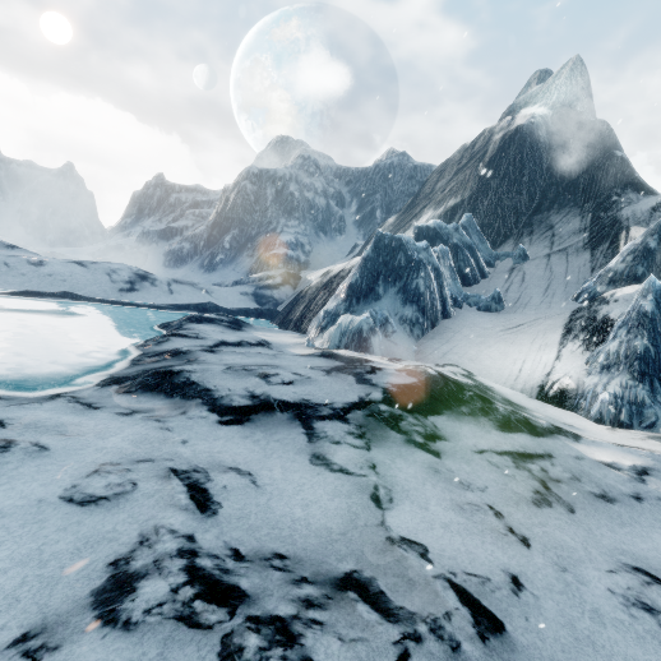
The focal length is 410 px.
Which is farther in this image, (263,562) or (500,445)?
(500,445)

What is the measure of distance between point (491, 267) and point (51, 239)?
261ft

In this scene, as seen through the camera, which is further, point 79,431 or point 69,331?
point 69,331

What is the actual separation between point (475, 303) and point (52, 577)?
2628cm

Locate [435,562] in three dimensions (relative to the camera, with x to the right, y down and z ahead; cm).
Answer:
(126, 275, 505)

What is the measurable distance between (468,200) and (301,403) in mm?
34371

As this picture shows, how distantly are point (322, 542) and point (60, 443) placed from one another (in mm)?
4524

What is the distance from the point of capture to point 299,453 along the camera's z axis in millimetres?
7705

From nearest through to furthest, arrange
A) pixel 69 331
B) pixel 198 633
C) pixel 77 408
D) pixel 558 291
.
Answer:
1. pixel 198 633
2. pixel 77 408
3. pixel 69 331
4. pixel 558 291

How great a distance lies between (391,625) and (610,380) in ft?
51.4

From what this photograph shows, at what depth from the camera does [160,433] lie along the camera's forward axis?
7.67 metres

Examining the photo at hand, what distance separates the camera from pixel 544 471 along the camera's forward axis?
8.62m

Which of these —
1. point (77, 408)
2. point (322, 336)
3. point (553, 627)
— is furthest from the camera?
point (322, 336)

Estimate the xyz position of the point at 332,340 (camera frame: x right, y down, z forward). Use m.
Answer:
(0.10, 0.44, 21.23)

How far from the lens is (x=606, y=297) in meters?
20.7

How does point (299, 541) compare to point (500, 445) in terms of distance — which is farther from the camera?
point (500, 445)

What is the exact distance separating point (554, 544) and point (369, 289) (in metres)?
19.7

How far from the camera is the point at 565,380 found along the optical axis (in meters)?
16.8

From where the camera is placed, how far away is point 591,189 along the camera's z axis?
35997mm

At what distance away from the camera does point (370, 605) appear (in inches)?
157

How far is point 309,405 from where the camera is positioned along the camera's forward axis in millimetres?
9601

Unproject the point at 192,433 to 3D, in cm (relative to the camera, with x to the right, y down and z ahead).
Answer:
(-264, 193, 791)

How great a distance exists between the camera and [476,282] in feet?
100
